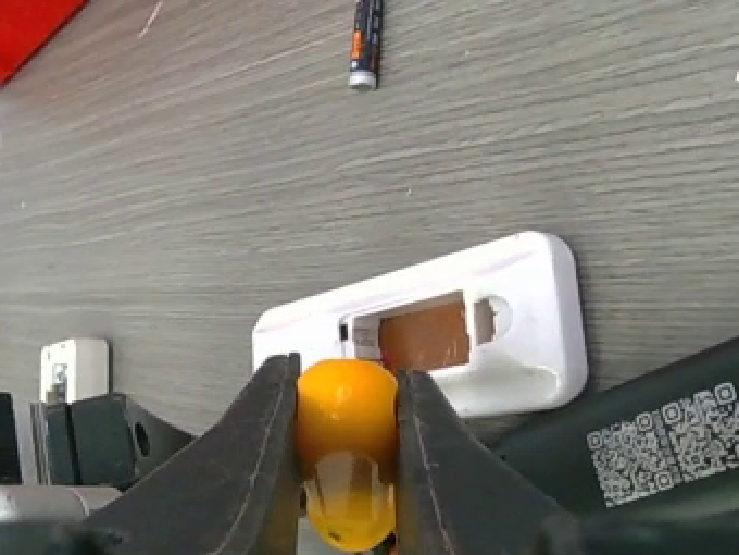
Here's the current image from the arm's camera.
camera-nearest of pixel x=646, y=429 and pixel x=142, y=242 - Pixel x=646, y=429.
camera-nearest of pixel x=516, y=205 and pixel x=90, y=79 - Pixel x=516, y=205.
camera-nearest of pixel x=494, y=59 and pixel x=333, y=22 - Pixel x=494, y=59.
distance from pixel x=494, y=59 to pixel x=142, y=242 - 21.1 centimetres.
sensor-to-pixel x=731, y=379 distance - 19.3 centimetres.
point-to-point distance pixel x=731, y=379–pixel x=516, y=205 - 8.9 centimetres.
